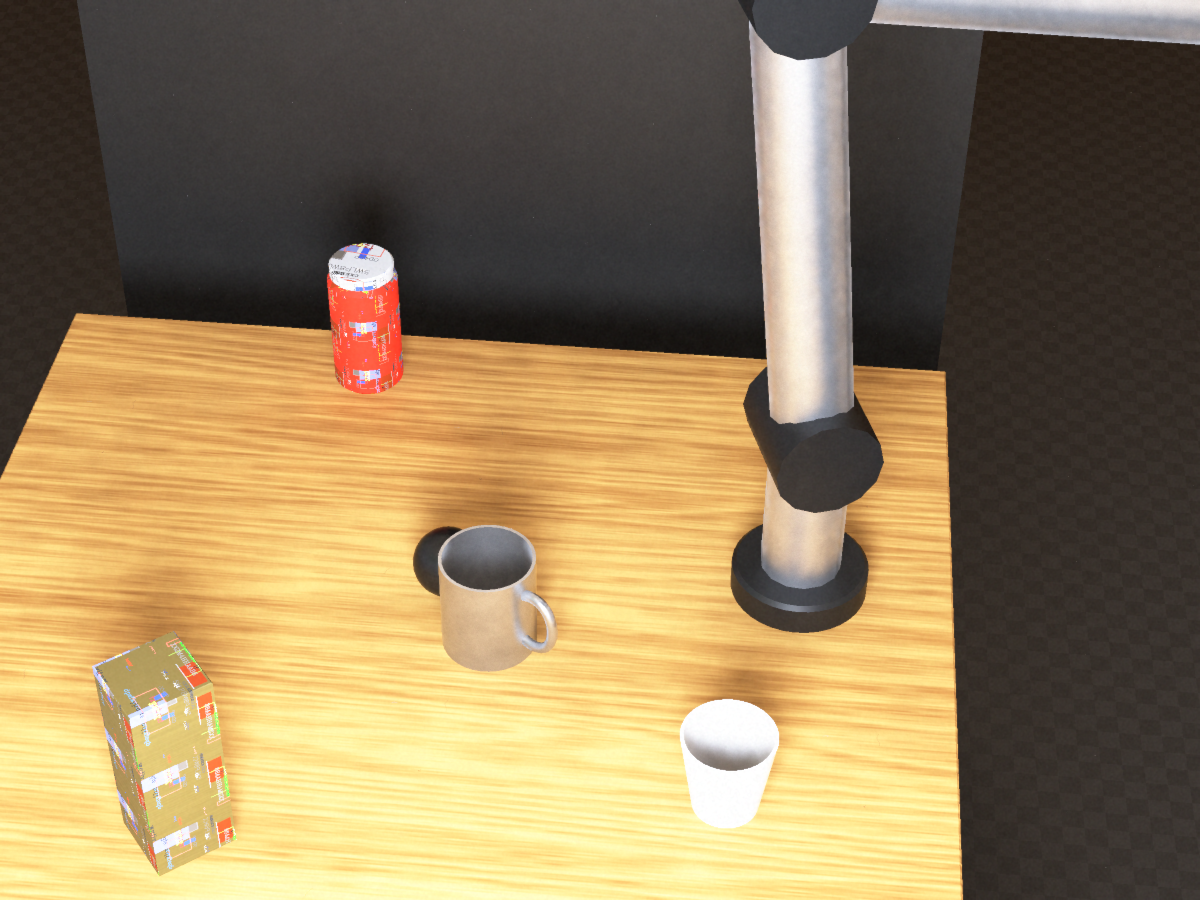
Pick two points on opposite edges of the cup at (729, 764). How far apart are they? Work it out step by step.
Physical size ≈ 10.7 cm
Edges: (729, 700), (729, 827)
Size in the image = 827 - 700 = 127 px
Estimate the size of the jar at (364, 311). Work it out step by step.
Physical size ≈ 15.9 cm
Edges: (360, 244), (370, 393)
Size in the image = √((370 - 360)² + (393 - 244)²) = 149 px
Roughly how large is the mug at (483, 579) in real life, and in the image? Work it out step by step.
Physical size ≈ 13.2 cm
Edges: (468, 528), (509, 667)
Size in the image = √((509 - 468)² + (667 - 528)²) = 145 px
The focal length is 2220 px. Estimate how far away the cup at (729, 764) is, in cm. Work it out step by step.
Depth = focal length × physical size / size in the image = 2220 × 10.7 / 127 = 187.0 cm
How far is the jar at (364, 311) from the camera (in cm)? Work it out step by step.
Depth = focal length × physical size / size in the image = 2220 × 15.9 / 149 = 236.9 cm
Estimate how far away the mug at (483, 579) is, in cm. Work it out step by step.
Depth = focal length × physical size / size in the image = 2220 × 13.2 / 145 = 202.1 cm
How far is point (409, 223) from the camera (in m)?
2.543
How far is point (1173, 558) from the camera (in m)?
3.085
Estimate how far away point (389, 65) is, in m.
2.409
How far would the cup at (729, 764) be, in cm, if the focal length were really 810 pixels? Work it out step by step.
Depth = focal length × physical size / size in the image = 810 × 10.7 / 127 = 68.2 cm
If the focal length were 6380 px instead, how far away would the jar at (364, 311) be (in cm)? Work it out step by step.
Depth = focal length × physical size / size in the image = 6380 × 15.9 / 149 = 680.8 cm
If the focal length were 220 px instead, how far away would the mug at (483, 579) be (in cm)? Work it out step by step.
Depth = focal length × physical size / size in the image = 220 × 13.2 / 145 = 20.0 cm
